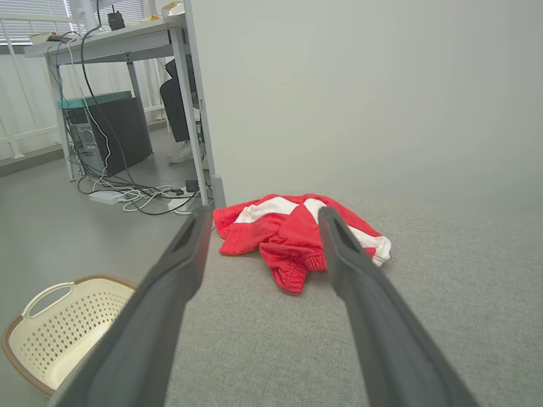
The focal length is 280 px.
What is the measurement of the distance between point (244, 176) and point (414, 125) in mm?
543

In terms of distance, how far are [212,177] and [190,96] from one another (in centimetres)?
32.0

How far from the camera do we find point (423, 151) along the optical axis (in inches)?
26.59

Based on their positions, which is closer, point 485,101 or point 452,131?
point 485,101

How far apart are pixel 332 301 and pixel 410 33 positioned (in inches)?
24.27

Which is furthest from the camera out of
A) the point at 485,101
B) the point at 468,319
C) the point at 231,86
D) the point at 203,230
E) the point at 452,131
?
the point at 231,86

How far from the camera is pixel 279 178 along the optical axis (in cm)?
90.0

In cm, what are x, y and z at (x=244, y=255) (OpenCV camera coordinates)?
(-3.3, 6.8, 35.8)

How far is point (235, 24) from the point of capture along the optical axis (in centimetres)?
74.3

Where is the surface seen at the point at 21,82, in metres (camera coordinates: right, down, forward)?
(-1.939, -0.941, 2.050)

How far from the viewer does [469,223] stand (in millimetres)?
374

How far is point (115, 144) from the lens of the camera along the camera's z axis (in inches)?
70.63

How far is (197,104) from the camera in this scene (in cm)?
106.2

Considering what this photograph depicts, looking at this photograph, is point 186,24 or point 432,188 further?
point 186,24

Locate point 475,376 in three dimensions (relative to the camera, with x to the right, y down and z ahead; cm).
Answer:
(15.1, 12.8, 19.7)

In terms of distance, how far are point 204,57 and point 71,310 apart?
0.773 meters

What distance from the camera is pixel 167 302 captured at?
0.229 ft

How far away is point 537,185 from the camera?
1.958 feet

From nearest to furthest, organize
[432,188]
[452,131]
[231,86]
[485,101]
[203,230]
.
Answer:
[203,230]
[485,101]
[452,131]
[432,188]
[231,86]

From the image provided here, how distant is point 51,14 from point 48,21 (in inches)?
2.63

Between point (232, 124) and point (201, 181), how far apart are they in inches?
14.33

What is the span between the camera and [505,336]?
8.57 inches

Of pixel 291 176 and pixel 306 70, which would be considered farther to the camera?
pixel 291 176
